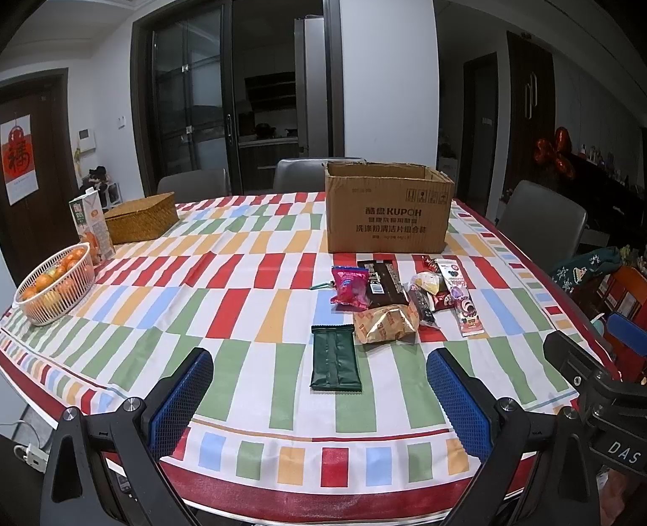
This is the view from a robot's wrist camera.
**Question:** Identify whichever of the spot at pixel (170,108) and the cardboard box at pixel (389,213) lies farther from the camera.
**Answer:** The spot at pixel (170,108)

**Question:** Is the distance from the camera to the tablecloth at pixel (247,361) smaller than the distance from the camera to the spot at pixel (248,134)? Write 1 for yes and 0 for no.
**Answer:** 1

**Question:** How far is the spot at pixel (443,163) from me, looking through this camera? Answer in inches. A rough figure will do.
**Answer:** Around 130 inches

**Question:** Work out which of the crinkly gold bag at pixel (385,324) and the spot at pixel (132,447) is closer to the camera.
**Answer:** The spot at pixel (132,447)

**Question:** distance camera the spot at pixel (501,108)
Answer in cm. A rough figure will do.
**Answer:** Around 194 centimeters

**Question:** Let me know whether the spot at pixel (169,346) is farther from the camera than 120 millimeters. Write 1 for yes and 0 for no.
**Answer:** 1

